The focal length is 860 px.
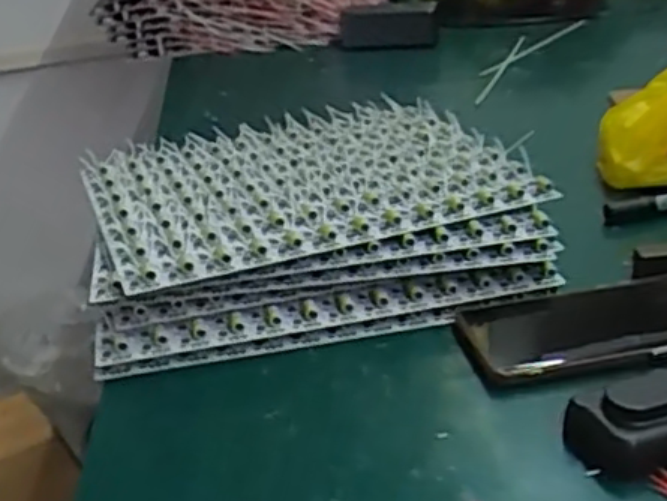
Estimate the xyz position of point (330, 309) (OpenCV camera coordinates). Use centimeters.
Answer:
(-0.2, 3.6, 52.7)

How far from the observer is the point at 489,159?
24.51 inches

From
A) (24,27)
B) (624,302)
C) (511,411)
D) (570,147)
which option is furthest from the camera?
(24,27)

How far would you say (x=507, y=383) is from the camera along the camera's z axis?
46.3cm

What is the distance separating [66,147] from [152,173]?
804 millimetres

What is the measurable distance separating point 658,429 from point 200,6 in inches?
37.09

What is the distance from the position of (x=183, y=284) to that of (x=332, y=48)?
719 mm

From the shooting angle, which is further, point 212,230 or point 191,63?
point 191,63

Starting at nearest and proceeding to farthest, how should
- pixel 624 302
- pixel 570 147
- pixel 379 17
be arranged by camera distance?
pixel 624 302 < pixel 570 147 < pixel 379 17

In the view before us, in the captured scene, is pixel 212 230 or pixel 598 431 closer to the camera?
pixel 598 431

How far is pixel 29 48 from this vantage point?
1.362 m

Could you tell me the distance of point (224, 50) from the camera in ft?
3.905

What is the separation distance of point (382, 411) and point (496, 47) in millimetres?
727

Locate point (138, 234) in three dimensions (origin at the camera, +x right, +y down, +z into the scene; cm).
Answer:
(-12.7, -1.0, 56.3)

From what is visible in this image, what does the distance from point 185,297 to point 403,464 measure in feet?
0.589

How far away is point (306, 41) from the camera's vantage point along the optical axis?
3.916 ft

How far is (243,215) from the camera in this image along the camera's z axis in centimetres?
57.7

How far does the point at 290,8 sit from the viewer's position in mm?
1180

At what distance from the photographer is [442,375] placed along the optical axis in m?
0.481

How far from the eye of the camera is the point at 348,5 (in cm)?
120.1

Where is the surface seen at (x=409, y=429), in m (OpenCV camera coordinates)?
(0.039, 0.091, 0.436)

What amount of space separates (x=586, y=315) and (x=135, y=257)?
278 mm

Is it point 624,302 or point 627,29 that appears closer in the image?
point 624,302
